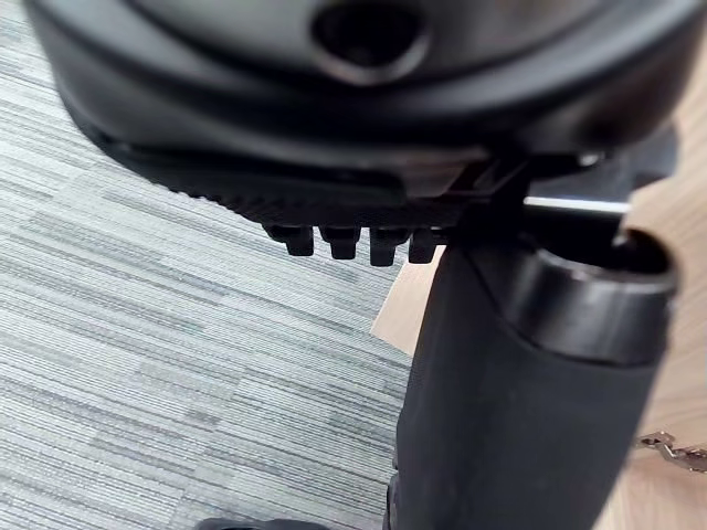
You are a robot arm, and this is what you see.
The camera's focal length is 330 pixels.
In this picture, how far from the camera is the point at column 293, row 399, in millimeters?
Around 529 mm.
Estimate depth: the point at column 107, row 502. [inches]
16.2 in, roughly.
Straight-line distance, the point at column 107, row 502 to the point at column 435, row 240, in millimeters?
It's about 548 mm.
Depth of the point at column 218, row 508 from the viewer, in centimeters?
It's roughly 43.4 cm from the lens.
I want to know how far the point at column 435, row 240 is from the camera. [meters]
0.104 m.
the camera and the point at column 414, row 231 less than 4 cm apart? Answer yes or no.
No
